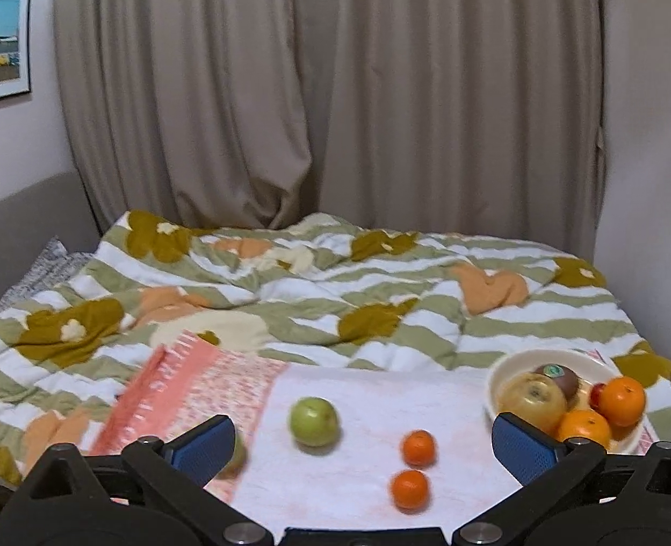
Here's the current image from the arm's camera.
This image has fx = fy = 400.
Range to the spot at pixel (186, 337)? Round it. Approximately 0.58 metres.
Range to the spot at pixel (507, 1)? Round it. Approximately 1.08 metres.
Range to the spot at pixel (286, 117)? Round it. Approximately 1.33 metres.
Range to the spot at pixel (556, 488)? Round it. Approximately 0.07 metres.
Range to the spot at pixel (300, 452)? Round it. Approximately 0.39 metres.
